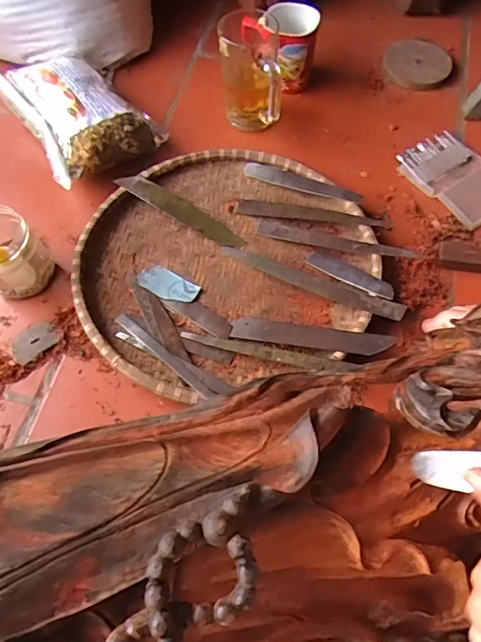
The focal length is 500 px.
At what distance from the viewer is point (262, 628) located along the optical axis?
23.0cm

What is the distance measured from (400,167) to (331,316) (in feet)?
0.809

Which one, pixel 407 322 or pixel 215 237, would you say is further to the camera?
pixel 215 237

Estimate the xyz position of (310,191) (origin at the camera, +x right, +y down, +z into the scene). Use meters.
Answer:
(0.088, -0.163, 0.625)

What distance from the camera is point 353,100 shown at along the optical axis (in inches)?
28.40

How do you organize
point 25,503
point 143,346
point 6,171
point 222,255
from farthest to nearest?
point 6,171
point 222,255
point 143,346
point 25,503

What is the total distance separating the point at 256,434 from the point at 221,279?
1.120ft

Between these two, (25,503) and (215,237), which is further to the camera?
(215,237)

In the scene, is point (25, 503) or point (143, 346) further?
point (143, 346)

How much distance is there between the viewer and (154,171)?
0.638m

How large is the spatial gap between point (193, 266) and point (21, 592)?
1.433 ft

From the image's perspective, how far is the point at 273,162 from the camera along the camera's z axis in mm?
646

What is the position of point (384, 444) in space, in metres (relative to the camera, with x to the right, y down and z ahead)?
(0.077, 0.066, 0.266)

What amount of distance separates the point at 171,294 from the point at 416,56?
53.1 centimetres

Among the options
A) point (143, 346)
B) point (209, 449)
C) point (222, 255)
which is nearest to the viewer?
point (209, 449)

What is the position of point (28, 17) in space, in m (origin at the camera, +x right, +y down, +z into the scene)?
(-0.308, -0.441, 0.720)

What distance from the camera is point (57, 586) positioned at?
7.60 inches

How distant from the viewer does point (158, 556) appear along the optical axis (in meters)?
0.192

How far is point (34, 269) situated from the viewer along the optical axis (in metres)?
0.569

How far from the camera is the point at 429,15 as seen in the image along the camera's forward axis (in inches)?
31.38

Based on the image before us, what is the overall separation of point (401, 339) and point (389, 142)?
0.307 meters

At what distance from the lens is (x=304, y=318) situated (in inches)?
21.70

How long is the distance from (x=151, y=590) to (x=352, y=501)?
107 mm
